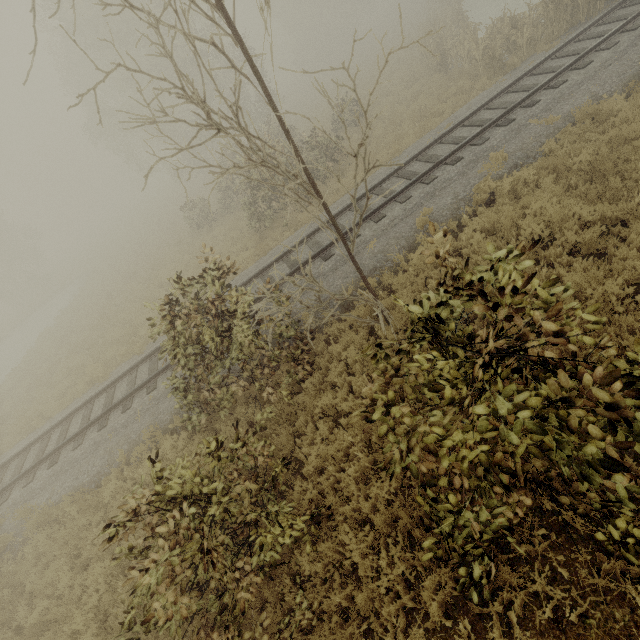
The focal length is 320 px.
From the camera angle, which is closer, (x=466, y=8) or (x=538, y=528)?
(x=538, y=528)

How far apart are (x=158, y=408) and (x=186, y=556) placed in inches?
281

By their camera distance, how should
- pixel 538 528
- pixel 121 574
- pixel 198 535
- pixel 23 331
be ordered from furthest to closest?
1. pixel 23 331
2. pixel 121 574
3. pixel 538 528
4. pixel 198 535

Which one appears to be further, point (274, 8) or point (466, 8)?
point (274, 8)

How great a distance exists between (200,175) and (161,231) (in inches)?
576

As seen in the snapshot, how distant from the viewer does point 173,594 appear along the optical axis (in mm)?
3426

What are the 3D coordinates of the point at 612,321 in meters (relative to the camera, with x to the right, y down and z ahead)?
(4.84, 0.02, 5.29)

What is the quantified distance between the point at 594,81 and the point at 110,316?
24.4 meters

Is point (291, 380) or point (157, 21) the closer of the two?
point (157, 21)

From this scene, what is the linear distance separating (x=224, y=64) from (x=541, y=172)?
2960 cm

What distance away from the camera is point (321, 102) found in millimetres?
30625

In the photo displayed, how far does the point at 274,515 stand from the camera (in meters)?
4.54

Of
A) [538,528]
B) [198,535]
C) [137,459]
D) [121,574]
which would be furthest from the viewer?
[137,459]

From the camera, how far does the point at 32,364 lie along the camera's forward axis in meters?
20.7

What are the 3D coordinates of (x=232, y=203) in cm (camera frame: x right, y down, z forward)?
(-578, -770, 2114)

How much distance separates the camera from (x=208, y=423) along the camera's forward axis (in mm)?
8500

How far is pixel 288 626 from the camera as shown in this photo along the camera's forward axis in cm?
496

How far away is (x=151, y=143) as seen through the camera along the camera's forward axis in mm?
34562

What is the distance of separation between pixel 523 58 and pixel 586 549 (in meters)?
18.5

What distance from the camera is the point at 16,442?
45.8ft

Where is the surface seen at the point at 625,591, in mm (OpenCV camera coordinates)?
(3459, 3074, 3623)
